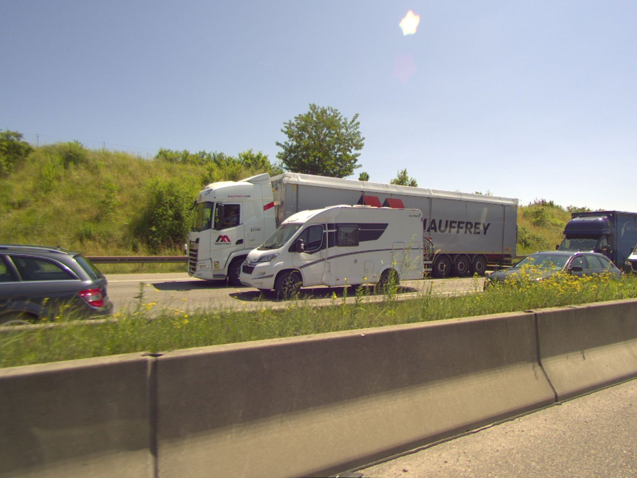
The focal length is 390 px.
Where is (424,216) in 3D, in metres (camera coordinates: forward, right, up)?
(13.07, 3.57, 0.74)

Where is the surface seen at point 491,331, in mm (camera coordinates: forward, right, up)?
(3516, 1592, -812)

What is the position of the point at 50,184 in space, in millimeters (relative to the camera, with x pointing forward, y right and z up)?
(24646, -16232, 3170)

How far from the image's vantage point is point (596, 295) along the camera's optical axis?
4.71m

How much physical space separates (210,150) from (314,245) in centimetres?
2942

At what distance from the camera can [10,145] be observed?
25609mm

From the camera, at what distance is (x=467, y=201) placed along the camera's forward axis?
19.1 metres

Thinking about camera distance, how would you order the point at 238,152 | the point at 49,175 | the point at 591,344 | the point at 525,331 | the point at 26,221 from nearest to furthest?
the point at 525,331
the point at 591,344
the point at 26,221
the point at 49,175
the point at 238,152

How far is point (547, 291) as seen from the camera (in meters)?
4.29

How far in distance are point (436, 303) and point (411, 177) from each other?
37.9 meters

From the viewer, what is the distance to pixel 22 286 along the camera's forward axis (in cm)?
518

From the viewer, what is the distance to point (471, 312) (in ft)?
11.5

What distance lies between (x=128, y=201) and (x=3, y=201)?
616 centimetres

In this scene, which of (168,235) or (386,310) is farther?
(168,235)

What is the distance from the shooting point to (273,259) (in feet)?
35.4

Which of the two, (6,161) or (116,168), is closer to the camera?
(6,161)

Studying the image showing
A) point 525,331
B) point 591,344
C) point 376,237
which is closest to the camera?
point 525,331

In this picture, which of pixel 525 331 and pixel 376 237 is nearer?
pixel 525 331

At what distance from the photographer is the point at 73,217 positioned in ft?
73.7

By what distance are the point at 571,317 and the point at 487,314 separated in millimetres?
1338

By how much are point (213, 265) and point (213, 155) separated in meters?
26.6

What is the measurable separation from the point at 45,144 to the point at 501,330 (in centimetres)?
3388

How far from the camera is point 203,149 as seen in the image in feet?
127
